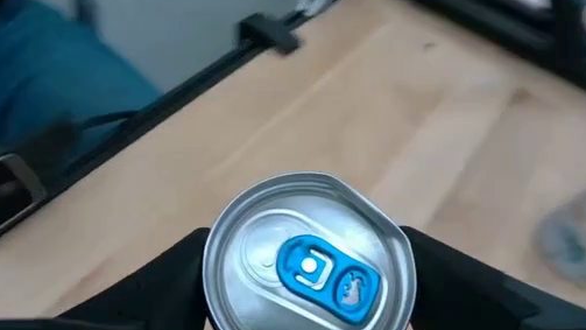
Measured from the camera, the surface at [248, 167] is 10.6 inches away.
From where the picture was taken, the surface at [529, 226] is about 11.0 inches away.
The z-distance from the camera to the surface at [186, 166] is 10.3 inches.
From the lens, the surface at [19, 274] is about 8.0 inches away.
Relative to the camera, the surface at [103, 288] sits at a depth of 8.1 inches.
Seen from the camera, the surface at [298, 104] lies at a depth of 12.4 inches.
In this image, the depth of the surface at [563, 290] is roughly 10.0 inches.
